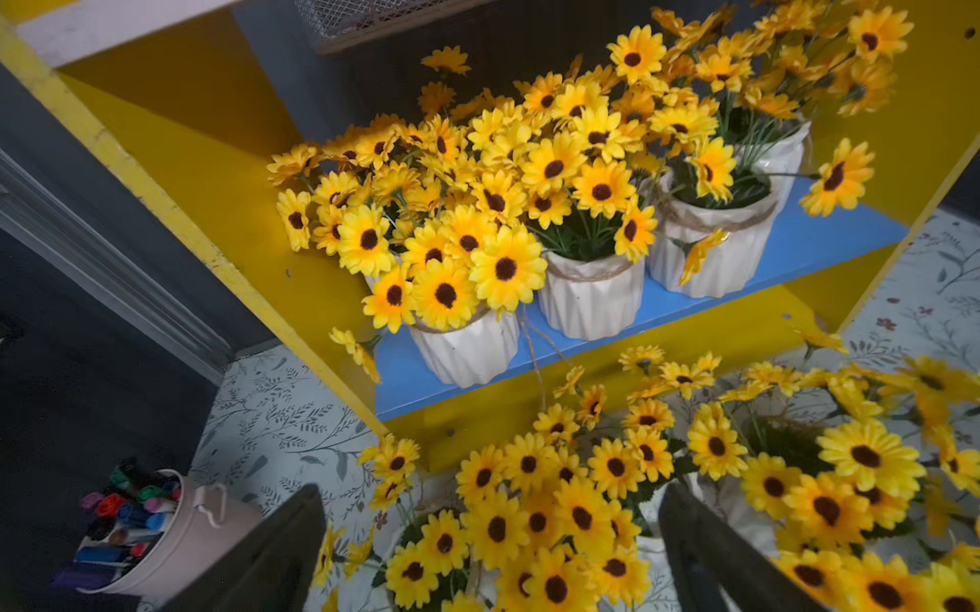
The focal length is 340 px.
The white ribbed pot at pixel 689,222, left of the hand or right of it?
Right.
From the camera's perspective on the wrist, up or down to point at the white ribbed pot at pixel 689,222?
Up.
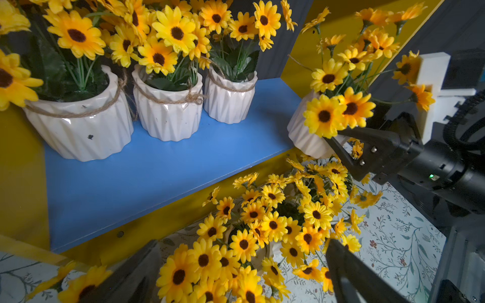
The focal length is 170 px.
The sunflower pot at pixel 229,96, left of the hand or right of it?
Left.
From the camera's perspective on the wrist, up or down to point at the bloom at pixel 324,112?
Up.
